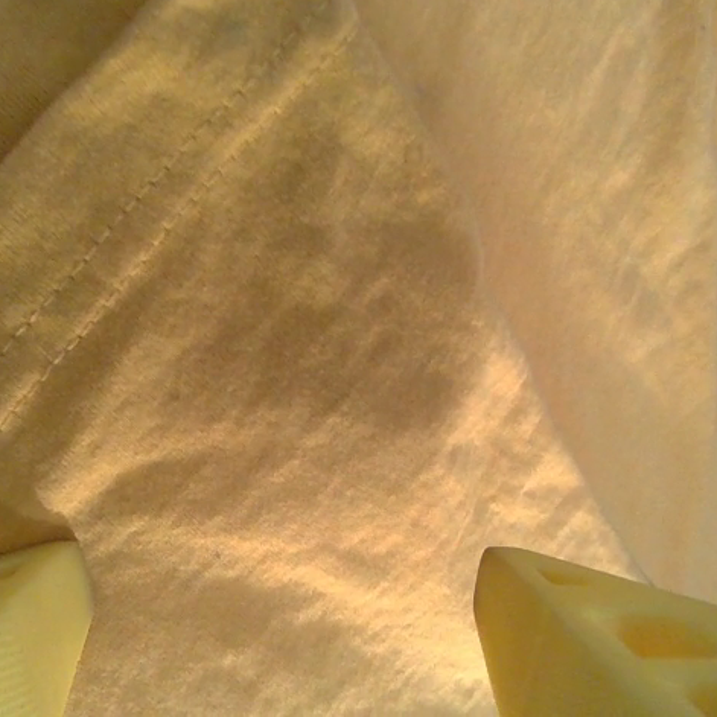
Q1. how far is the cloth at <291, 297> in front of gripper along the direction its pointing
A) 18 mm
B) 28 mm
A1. B)

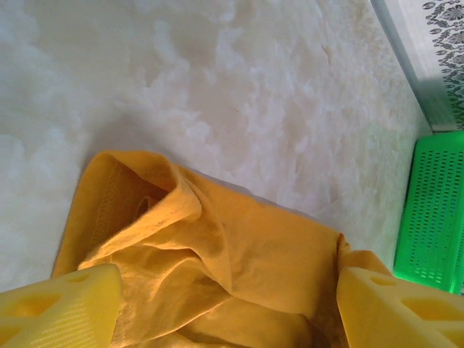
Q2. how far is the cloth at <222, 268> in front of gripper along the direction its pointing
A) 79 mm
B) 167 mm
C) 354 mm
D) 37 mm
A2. A)

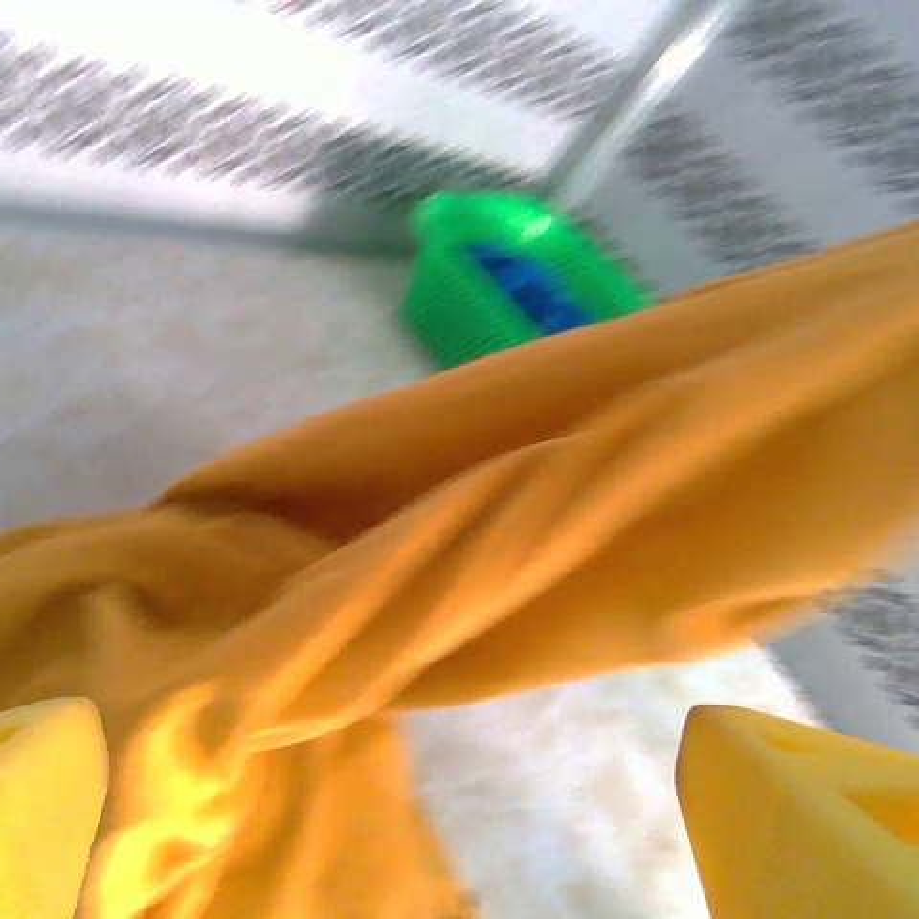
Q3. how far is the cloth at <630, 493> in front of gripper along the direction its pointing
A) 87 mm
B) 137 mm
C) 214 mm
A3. A)

